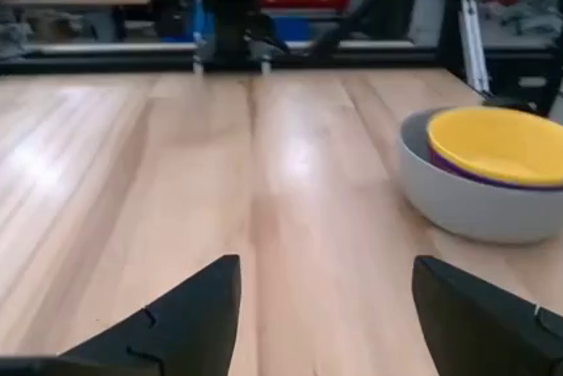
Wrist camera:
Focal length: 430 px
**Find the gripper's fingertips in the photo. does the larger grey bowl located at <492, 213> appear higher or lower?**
In the photo, the larger grey bowl located at <492, 213> appears higher than the gripper's fingertips.

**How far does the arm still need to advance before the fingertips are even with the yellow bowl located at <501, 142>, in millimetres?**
265 mm in the pointing direction.

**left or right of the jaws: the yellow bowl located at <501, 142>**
Right.

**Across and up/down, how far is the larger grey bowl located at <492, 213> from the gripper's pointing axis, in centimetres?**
Move 13 cm to the right and 5 cm down.

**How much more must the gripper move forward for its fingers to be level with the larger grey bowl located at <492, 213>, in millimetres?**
Roughly 183 mm.

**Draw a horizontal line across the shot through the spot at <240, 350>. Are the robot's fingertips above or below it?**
In the shot, the robot's fingertips are above the spot at <240, 350>.

